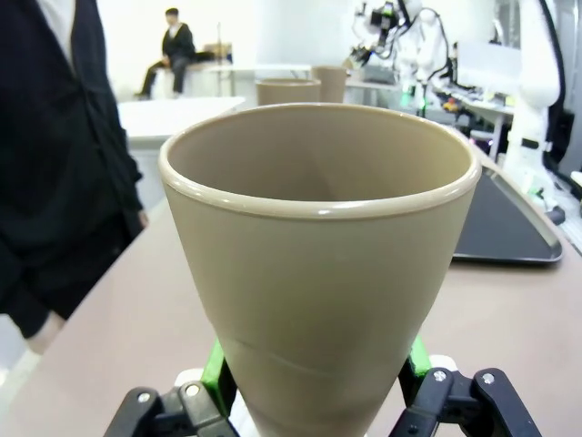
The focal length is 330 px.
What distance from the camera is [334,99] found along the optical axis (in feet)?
2.33

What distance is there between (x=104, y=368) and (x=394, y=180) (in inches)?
9.69

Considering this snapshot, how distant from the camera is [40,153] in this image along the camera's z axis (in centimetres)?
37.8

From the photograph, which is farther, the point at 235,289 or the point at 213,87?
the point at 213,87

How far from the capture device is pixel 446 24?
11.254ft

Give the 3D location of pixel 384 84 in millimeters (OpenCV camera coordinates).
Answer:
(611, -920, 2001)

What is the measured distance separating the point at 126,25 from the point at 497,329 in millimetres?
5576

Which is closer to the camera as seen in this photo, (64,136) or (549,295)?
(549,295)

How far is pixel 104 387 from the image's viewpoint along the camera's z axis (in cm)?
19.9

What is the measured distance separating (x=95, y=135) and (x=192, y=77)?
391.6 centimetres

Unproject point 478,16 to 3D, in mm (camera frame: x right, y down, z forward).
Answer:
(2477, -2737, 3265)

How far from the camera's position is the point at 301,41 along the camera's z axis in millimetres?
4201

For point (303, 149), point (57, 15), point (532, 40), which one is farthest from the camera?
point (532, 40)

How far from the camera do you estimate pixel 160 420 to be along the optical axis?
8.2 cm

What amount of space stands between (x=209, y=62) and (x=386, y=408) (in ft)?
14.76

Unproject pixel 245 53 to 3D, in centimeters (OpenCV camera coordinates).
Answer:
(-52.6, -192.8, 339.4)

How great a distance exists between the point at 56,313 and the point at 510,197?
0.81 m

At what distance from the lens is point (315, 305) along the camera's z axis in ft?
0.21

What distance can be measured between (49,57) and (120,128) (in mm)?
264

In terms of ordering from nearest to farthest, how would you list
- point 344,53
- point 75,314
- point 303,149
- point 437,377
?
point 437,377 < point 303,149 < point 75,314 < point 344,53

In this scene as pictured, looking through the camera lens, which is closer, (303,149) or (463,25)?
(303,149)

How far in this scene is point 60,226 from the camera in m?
0.43

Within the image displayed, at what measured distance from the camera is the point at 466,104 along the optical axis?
201.6 cm
